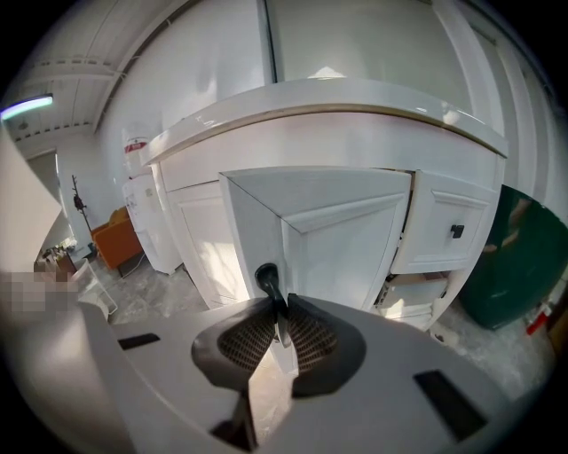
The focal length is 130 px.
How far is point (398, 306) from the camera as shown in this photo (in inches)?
12.07

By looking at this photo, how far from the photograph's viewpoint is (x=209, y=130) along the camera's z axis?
0.188m

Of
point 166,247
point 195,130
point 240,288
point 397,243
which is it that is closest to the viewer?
point 195,130

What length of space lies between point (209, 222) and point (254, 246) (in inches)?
10.21

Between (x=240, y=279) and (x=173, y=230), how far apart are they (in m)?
0.260

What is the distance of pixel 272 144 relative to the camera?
0.651 ft

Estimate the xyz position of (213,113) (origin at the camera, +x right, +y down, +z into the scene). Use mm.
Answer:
(-119, -196, 168)

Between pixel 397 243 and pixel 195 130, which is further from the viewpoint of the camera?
pixel 397 243

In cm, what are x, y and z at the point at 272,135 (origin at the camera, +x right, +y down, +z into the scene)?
(-1.9, -15.3, 19.1)

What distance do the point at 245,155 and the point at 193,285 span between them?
0.952 meters

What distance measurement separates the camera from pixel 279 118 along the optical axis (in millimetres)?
177

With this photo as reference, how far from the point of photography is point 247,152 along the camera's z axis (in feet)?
0.695

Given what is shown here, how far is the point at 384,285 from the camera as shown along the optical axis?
293 millimetres

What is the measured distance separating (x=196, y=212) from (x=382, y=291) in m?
0.528

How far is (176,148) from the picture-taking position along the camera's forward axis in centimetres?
21.7

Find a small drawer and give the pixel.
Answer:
(452, 231)

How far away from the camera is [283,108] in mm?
155

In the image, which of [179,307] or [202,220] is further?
[179,307]

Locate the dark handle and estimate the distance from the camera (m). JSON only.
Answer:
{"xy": [267, 279], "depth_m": 0.102}
